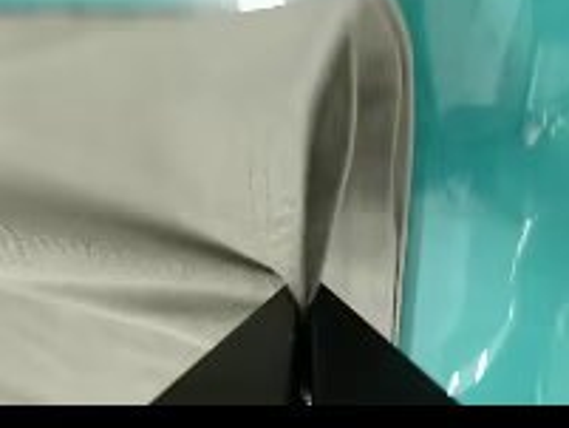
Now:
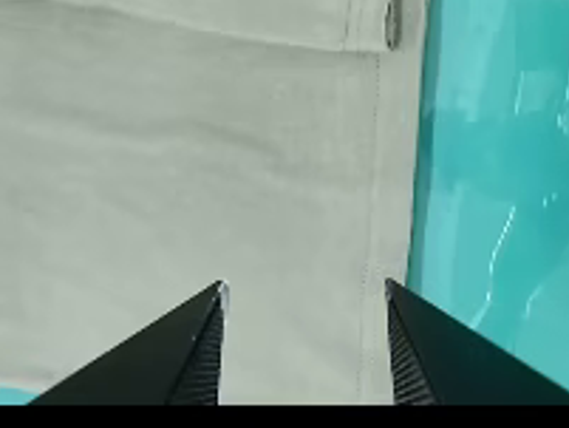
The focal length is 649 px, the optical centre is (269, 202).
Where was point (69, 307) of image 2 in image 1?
out of view
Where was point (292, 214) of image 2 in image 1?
out of view
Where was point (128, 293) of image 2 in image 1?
out of view
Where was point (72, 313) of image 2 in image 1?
out of view
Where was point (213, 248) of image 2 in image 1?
out of view
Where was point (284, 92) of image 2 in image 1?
hidden
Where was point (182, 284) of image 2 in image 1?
out of view
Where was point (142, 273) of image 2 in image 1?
out of view
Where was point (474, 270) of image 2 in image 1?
out of view
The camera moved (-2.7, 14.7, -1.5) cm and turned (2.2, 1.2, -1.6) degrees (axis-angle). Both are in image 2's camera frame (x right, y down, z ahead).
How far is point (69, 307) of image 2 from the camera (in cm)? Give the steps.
Same point in image 1: out of view, so can't triangulate
Estimated depth ≈ 38.1 cm
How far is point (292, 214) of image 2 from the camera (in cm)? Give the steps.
Same point in image 1: out of view, so can't triangulate
Estimated depth ≈ 32.3 cm
